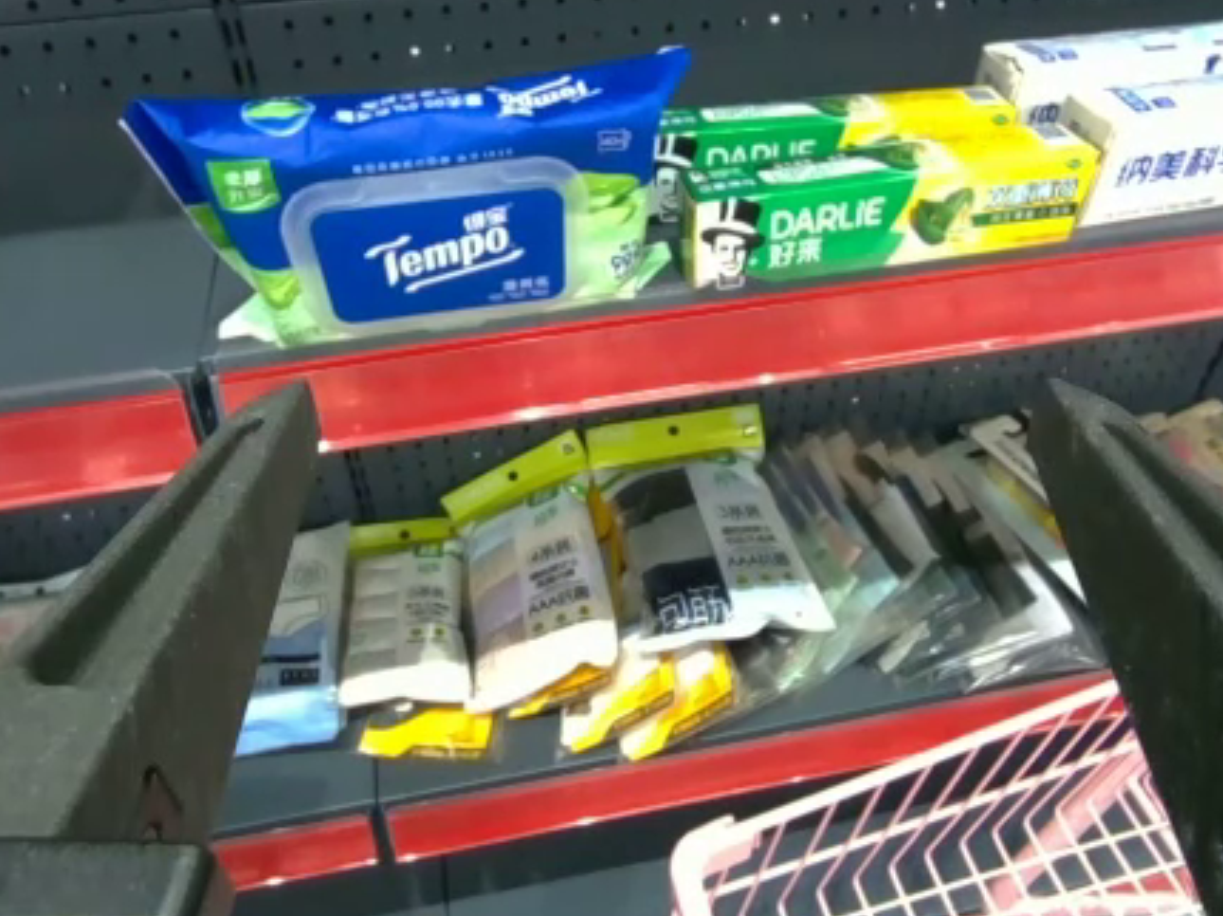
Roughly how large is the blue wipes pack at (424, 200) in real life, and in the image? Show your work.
True size ≈ 17.9 cm
Endpoints: (196, 223), (649, 179)
Size in pixels = √((649 − 196)² + (223 − 179)²) = 455 px
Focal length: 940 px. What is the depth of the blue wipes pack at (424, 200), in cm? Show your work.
Depth = focal length × true size ÷ size in pixels = 940 × 17.9 ÷ 455 = 37.0 cm
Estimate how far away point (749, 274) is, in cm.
45.0
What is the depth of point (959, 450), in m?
1.10
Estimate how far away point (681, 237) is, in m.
0.44
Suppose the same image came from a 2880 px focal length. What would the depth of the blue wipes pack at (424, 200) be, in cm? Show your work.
Depth = focal length × true size ÷ size in pixels = 2880 × 17.9 ÷ 455 = 113.3 cm
